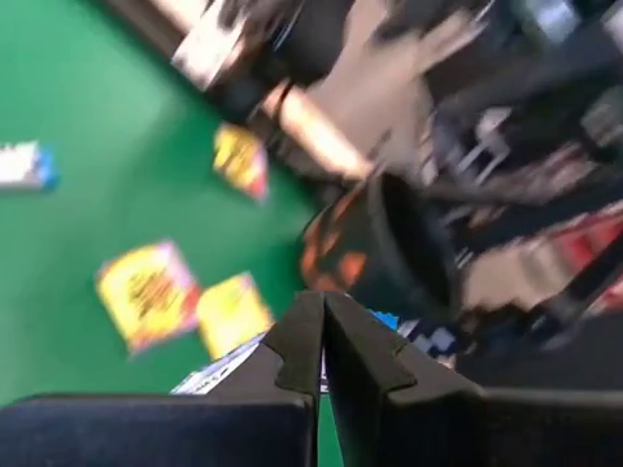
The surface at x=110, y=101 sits 39.0 centimetres from the camera.
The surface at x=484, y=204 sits 53.7 centimetres from the camera.
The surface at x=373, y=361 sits 6.8 centimetres from the camera.
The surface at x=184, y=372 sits 33.7 centimetres from the camera.
